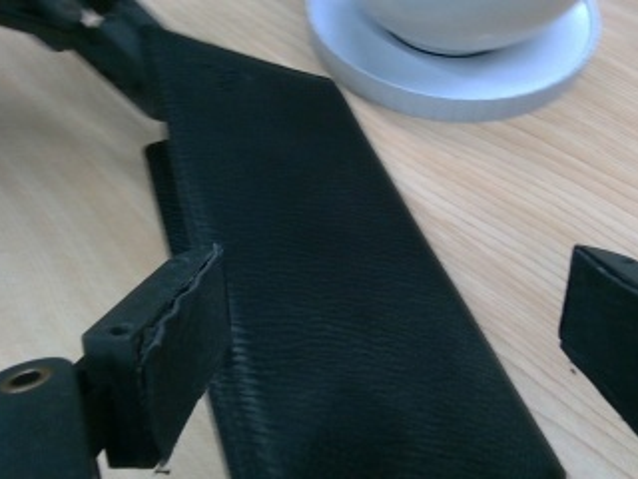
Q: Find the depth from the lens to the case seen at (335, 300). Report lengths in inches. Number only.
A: 5.4
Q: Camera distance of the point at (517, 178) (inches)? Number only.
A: 7.8
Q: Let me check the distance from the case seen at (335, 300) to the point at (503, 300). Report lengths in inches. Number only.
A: 3.0
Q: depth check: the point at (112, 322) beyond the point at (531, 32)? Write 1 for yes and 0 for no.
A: 0
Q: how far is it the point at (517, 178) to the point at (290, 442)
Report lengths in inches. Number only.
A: 6.2
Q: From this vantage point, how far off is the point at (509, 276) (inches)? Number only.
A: 6.9
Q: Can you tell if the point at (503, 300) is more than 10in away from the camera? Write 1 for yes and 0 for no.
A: 0
